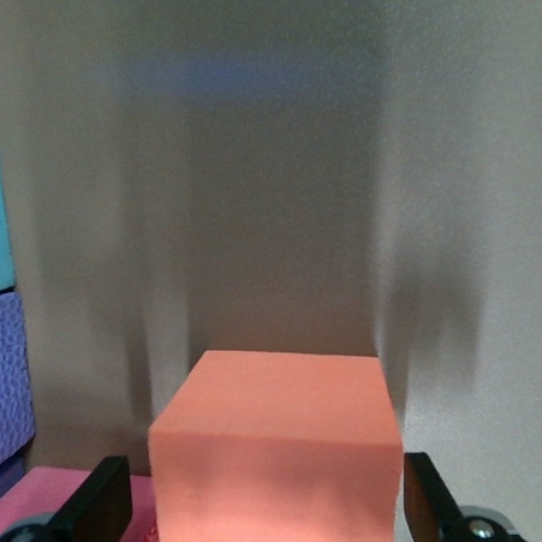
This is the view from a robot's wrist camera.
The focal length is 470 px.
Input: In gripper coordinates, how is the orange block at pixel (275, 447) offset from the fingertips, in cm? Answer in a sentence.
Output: In the tool frame, the orange block at pixel (275, 447) is offset from the fingertips by 0.5 centimetres right, 2.8 centimetres up and 5.0 centimetres back.
